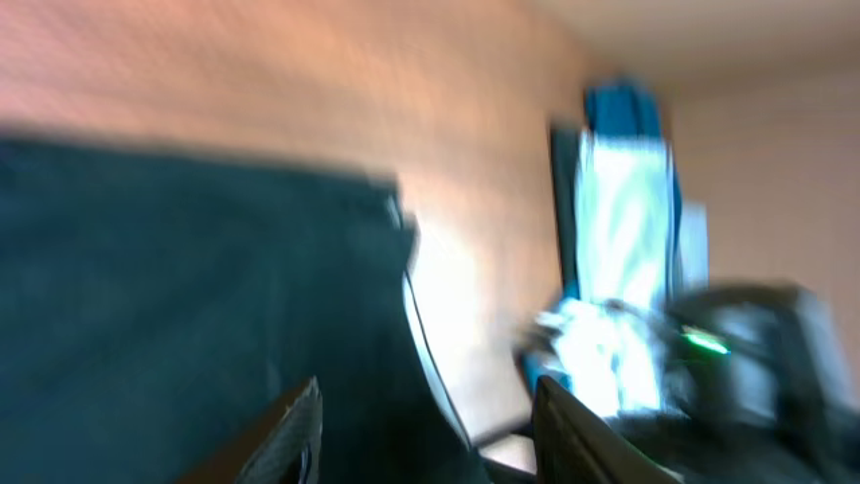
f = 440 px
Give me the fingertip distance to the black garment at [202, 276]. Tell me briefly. 19.6 cm from the fingertips.
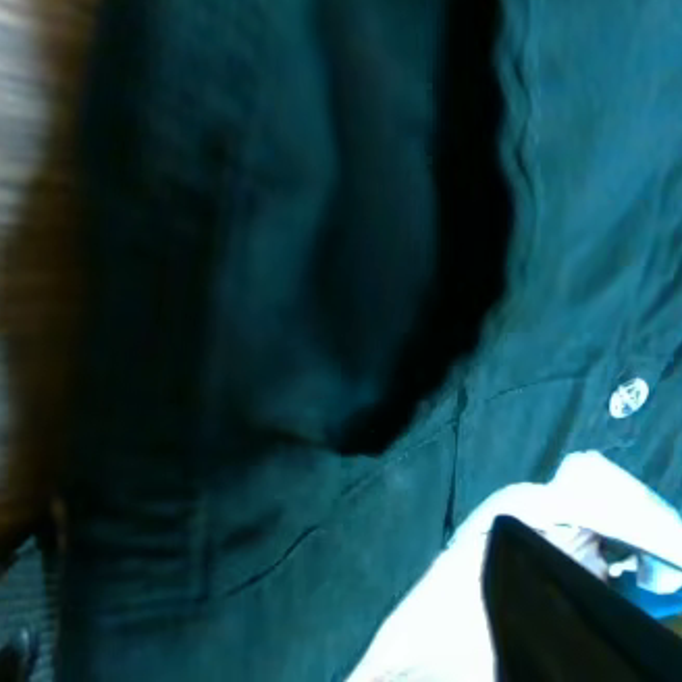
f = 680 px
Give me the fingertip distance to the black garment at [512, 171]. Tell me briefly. 9.3 cm from the fingertips.
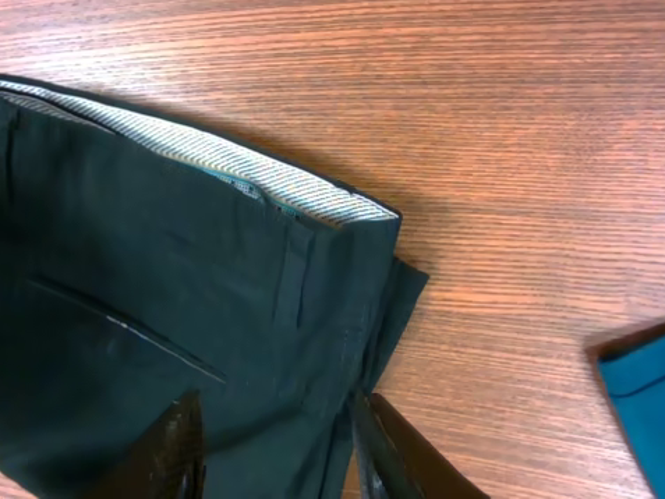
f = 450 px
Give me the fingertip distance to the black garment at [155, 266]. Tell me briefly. 19.1 cm from the fingertips.
